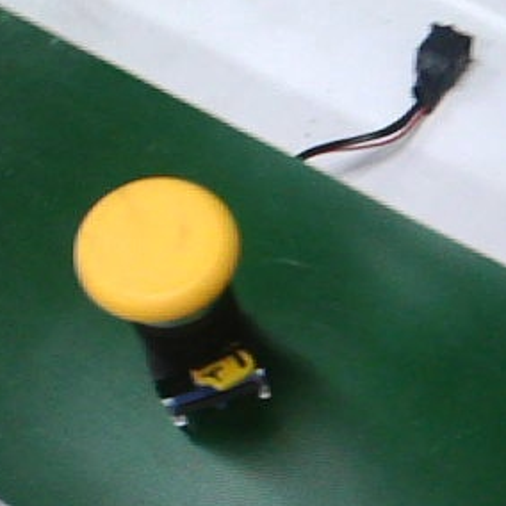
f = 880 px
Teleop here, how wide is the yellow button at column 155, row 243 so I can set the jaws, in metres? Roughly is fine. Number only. 0.04
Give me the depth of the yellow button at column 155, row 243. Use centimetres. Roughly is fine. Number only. 20
